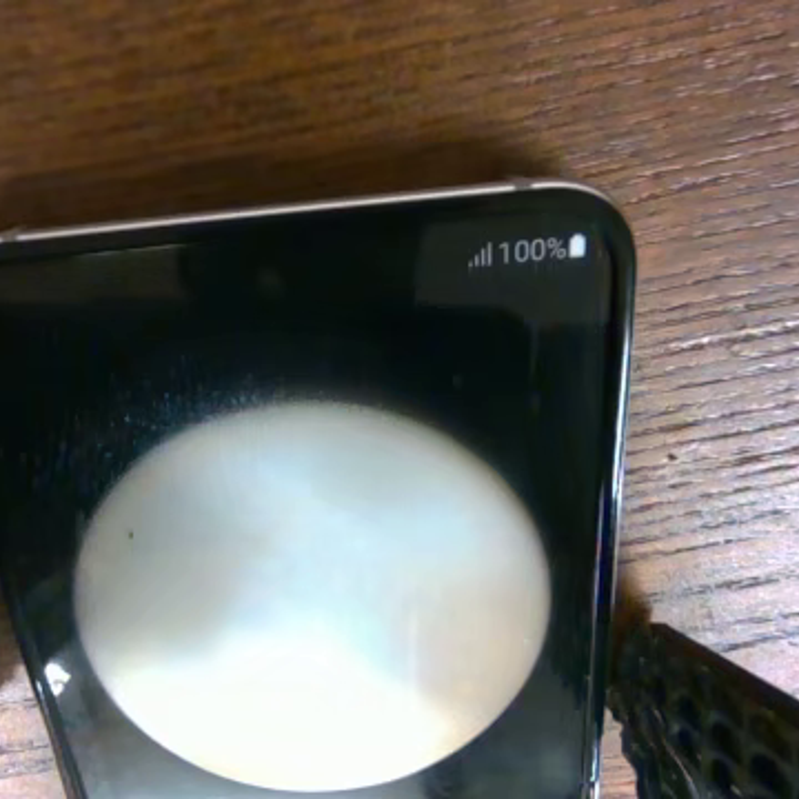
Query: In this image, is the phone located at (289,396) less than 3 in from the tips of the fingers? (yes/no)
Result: yes
